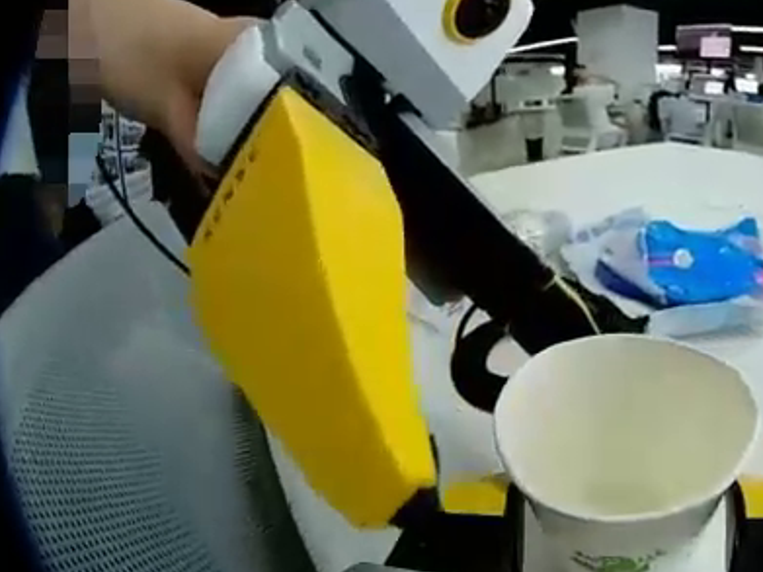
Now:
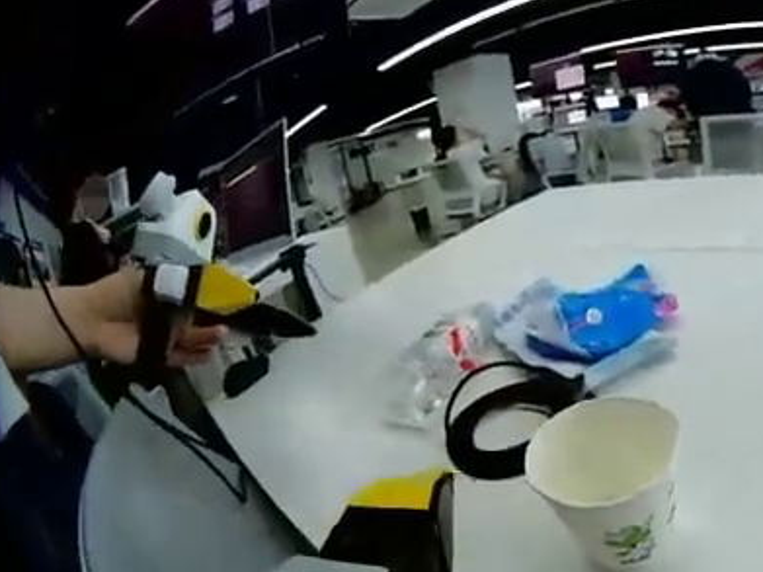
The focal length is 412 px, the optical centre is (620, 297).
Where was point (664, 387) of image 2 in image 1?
[743, 366]
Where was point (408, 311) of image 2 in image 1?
hidden
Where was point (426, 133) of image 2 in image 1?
[559, 70]
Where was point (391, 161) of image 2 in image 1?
[518, 86]
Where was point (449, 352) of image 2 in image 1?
hidden
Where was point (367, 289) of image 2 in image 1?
hidden
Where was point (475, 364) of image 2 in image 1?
hidden
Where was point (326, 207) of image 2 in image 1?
hidden
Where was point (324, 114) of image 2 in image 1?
hidden
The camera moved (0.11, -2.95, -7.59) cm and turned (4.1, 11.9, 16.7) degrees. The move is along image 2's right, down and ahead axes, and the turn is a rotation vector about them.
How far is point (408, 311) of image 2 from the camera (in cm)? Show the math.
In image 1: hidden, so can't triangulate
Depth ≈ 57.9 cm
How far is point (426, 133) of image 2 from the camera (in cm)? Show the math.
In image 1: (559, 70)
Lens distortion: too large to triangulate
Depth ≈ 513.1 cm
